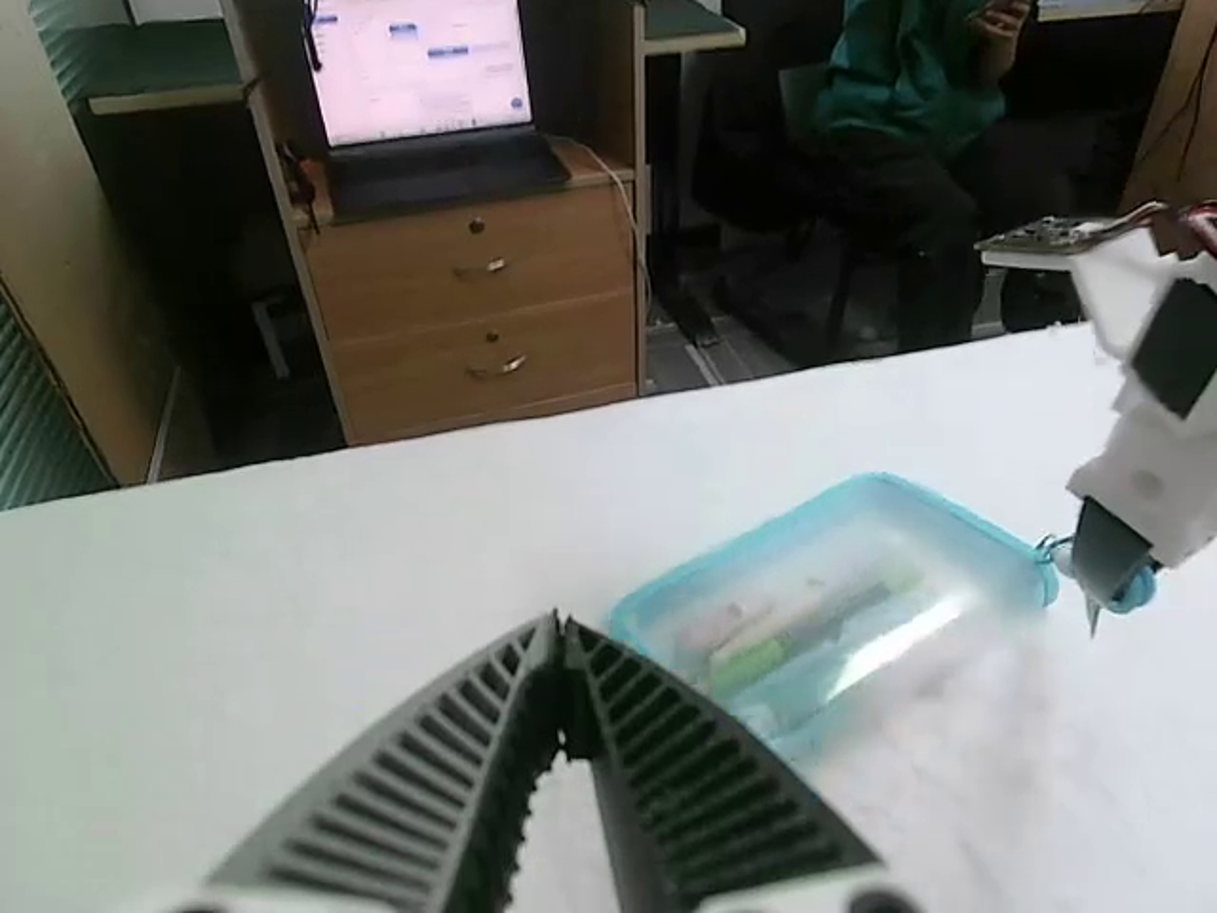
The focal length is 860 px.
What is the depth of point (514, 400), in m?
1.61
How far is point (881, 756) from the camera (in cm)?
40.0
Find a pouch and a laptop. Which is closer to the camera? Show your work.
Pouch: at (822, 609), depth: about 47.8 cm
Laptop: at (423, 86), depth: about 148.1 cm
Depths: 47.8 < 148.1
Answer: pouch
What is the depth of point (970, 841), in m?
0.36
